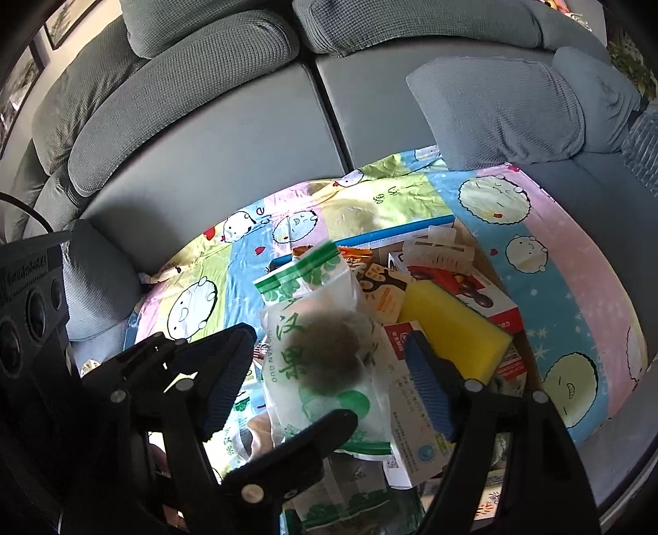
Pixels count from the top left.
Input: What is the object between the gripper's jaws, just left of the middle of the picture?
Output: It is a clear plastic bag with green writing and something brown and round inside.
Input: I'd like to know the distance between the cardboard box located at (395, 237) and the spot at (424, 440).
Output: 0.226 metres
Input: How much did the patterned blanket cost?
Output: Can't tell from the photo.
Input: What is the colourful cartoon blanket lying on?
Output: The grey sofa.
